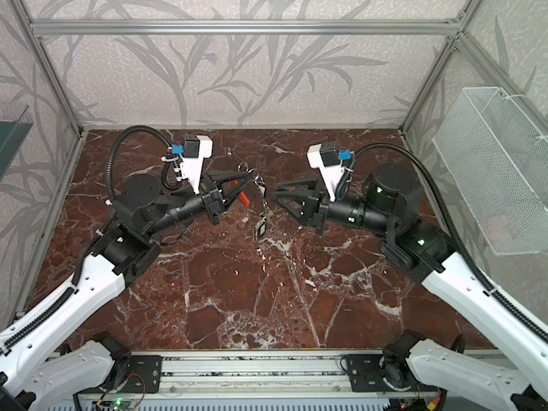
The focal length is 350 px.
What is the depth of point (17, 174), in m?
0.948
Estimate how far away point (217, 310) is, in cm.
84.3
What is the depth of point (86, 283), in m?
0.486
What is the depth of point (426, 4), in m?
0.948
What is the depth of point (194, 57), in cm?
107.3
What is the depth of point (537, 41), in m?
0.763
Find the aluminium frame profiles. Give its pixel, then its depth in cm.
(41, 29), 95.7 cm
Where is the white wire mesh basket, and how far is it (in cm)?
(530, 201), 62.8 cm
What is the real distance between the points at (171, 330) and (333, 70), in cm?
88.9
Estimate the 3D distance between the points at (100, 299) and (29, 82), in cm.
76.7
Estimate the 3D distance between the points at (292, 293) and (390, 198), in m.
0.467
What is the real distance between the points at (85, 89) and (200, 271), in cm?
71.1
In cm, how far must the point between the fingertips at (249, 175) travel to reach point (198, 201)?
10.7
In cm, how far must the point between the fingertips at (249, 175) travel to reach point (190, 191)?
11.3
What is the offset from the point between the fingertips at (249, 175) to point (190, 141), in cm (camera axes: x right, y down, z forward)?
-9.9, -5.6, -6.9
